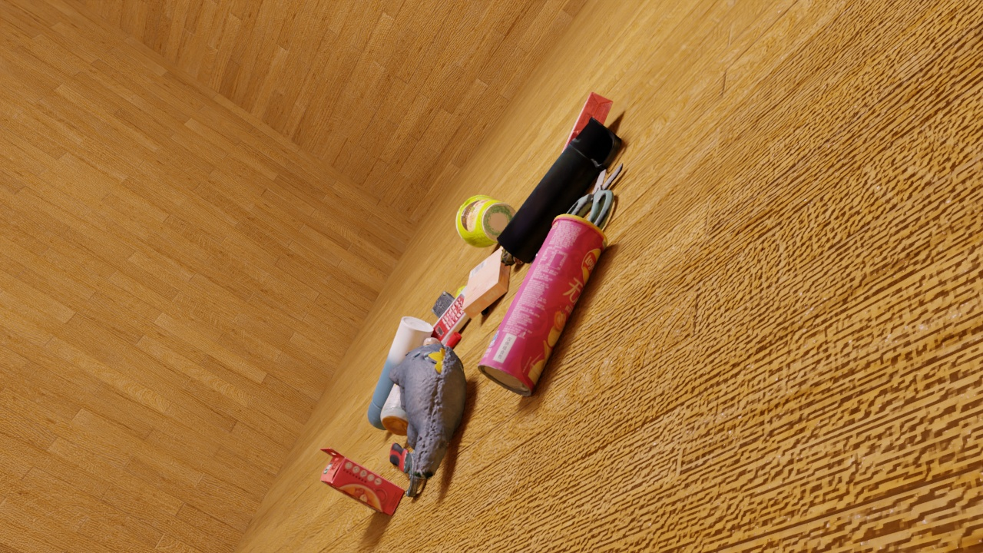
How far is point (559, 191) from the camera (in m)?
1.063
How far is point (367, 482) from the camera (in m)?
1.035
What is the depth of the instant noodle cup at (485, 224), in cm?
143.4
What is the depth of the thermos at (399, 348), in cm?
133.9
